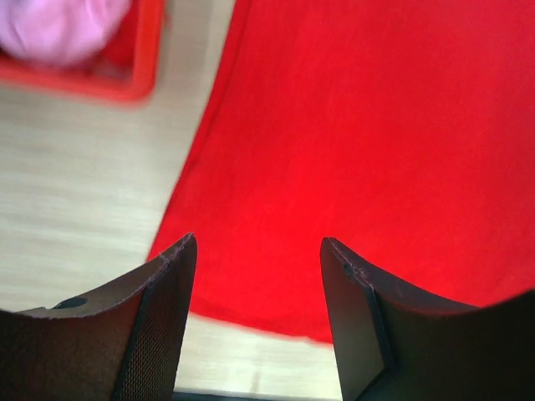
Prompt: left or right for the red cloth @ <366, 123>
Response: Right

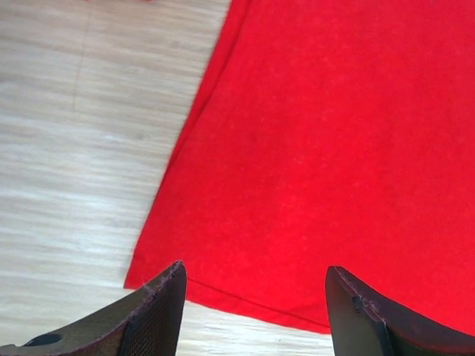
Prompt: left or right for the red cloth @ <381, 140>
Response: Right

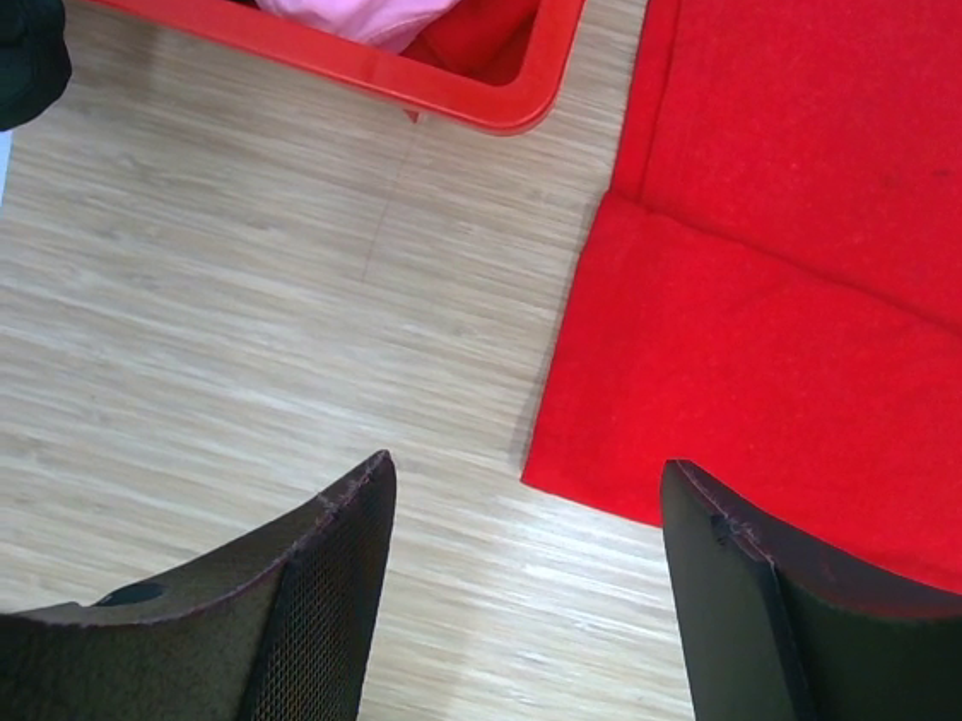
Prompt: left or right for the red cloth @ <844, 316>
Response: Right

